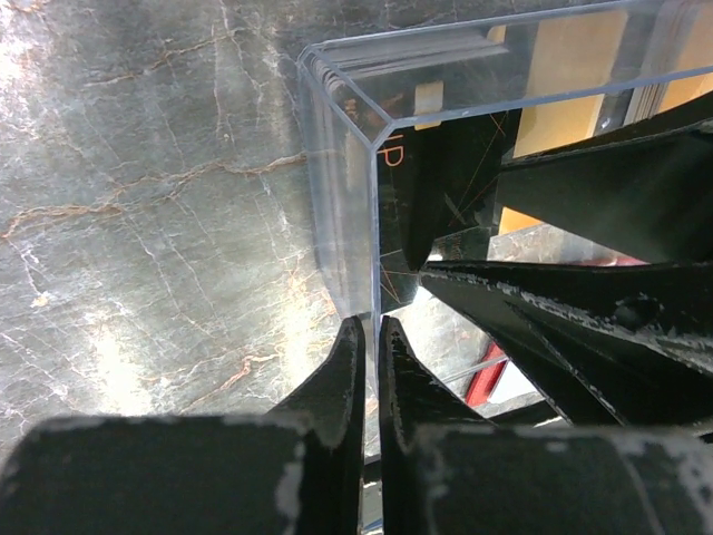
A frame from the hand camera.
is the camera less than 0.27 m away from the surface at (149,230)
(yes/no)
Yes.
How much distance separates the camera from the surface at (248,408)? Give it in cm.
22.9 cm.
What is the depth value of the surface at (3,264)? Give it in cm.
14.7 cm.
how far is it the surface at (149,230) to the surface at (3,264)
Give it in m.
0.041 m.
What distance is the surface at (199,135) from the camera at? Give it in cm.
14.5 cm.
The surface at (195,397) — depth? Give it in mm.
212 mm.
